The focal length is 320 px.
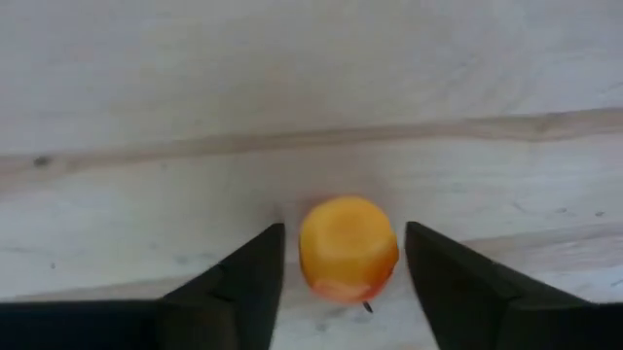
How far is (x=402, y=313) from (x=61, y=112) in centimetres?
13.4

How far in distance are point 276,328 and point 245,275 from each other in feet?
0.20

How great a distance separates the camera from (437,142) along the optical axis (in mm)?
104

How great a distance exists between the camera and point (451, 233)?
115 mm

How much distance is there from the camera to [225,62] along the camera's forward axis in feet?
0.29

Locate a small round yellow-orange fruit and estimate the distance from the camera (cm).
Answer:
(348, 249), 8.6 cm

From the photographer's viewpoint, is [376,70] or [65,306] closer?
[65,306]

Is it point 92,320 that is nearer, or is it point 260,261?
point 92,320

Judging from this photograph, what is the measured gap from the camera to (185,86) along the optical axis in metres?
0.09

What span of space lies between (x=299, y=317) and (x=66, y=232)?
3.30 inches

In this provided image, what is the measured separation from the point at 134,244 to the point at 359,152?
0.261ft

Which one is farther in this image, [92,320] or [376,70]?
[376,70]

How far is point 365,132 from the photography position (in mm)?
100

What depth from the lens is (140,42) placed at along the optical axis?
0.09 m

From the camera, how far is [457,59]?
0.317 feet

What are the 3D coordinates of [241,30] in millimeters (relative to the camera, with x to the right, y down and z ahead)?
(-20, -41, 87)

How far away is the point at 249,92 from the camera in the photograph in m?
0.09

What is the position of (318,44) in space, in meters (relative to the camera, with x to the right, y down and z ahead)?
(0.001, -0.039, 0.091)
